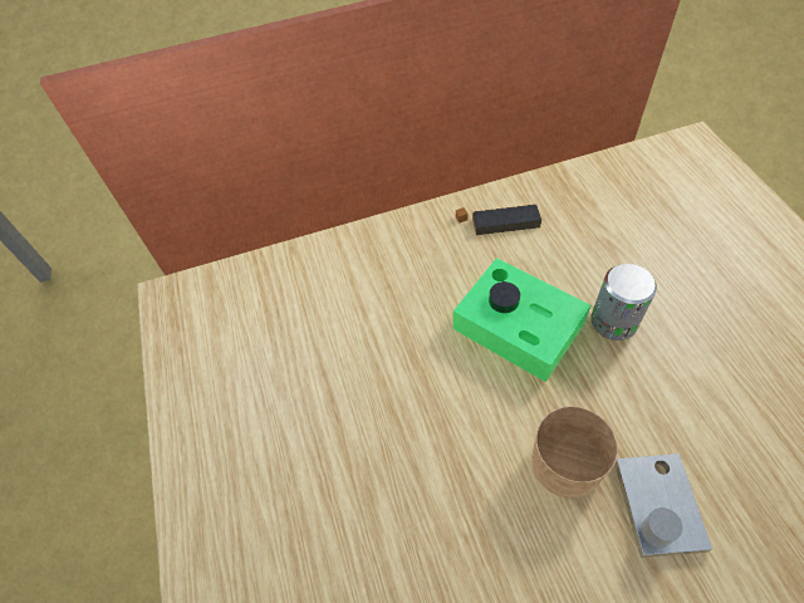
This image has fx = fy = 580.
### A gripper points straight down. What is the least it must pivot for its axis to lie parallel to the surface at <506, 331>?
89 degrees

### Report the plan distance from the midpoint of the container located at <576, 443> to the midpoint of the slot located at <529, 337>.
179 mm

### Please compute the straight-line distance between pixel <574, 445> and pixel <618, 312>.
206 mm

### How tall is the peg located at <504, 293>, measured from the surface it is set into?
18 mm

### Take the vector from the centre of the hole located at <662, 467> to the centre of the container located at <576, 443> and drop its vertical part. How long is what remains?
124 mm

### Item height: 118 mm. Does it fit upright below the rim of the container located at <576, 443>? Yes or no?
No

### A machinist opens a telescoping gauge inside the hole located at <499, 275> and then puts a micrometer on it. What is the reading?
27 mm

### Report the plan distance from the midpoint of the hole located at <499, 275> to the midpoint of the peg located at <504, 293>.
51 mm

